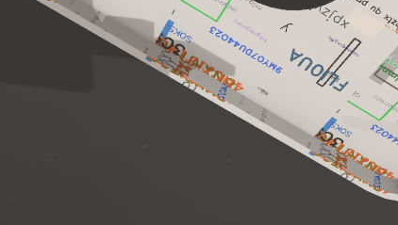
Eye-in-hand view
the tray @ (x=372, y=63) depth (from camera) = 20 centimetres
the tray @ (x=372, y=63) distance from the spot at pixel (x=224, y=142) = 7 centimetres
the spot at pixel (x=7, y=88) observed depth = 26 centimetres
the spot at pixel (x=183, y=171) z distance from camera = 27 centimetres
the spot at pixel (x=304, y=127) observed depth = 23 centimetres
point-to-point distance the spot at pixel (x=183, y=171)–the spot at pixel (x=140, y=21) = 8 centimetres
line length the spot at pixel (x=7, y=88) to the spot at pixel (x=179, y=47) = 8 centimetres
